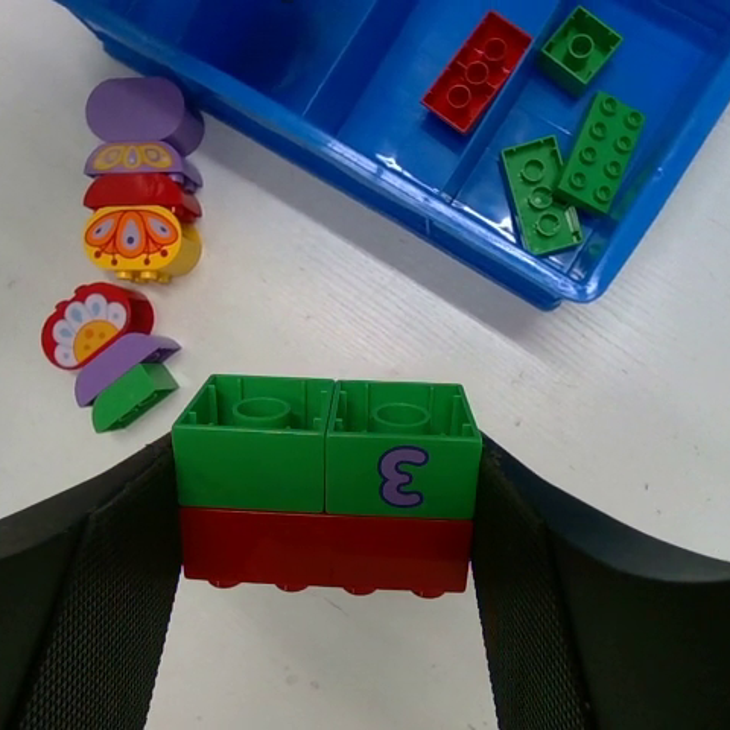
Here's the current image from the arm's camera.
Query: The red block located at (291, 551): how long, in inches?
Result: about 2.4 in
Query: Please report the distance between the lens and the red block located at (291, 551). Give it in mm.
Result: about 129 mm
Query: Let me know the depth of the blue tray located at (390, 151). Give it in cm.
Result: about 36.0 cm
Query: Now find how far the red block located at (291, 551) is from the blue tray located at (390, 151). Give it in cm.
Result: about 29.1 cm
